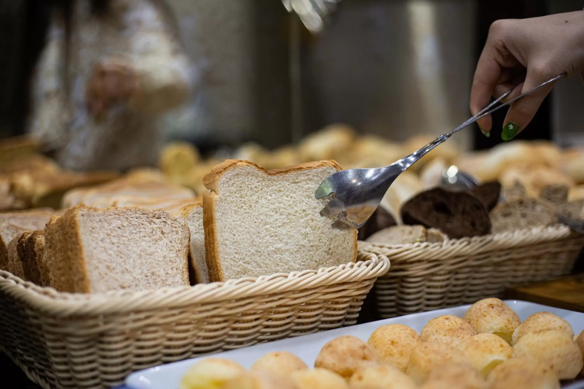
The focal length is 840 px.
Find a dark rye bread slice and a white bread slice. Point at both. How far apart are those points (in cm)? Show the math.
Dark rye bread slice: pixel (448, 213), depth ≈ 77.0 cm
White bread slice: pixel (270, 220), depth ≈ 66.5 cm
Offset in the image plane ≈ 16.0 cm
Depth offset = 77.0 − 66.5 = 10.5 cm
Total distance = √(offset in the image plane² + depth offset²) = √(16.0² + 10.5²) = 19.1 cm
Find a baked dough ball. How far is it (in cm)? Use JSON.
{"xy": [542, 325], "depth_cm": 59.9}
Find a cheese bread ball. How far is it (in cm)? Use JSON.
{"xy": [432, 359], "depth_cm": 54.7}
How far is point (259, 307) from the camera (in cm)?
60.4
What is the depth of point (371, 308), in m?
0.744
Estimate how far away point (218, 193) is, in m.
0.649
